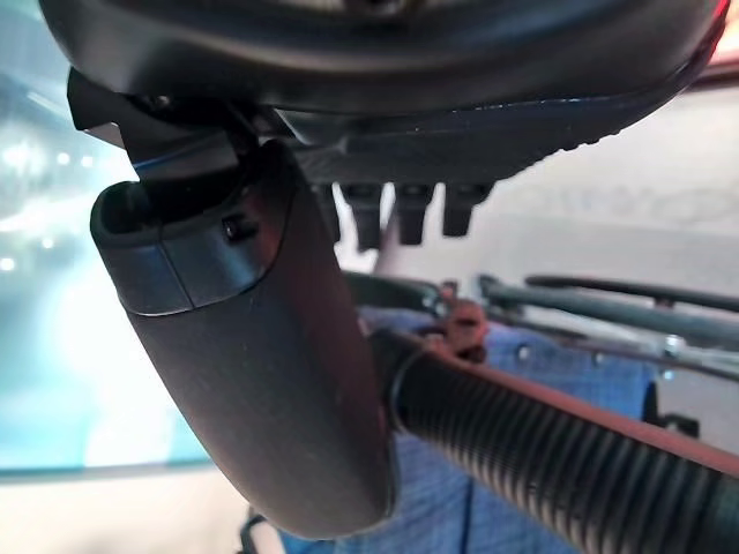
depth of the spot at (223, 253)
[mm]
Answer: 55
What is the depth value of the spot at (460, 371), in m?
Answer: 0.121
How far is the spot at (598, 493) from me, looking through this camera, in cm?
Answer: 7.7
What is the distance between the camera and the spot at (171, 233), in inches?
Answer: 2.1
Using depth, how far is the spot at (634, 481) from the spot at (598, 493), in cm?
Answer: 0.8
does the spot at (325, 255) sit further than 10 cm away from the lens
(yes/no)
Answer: no
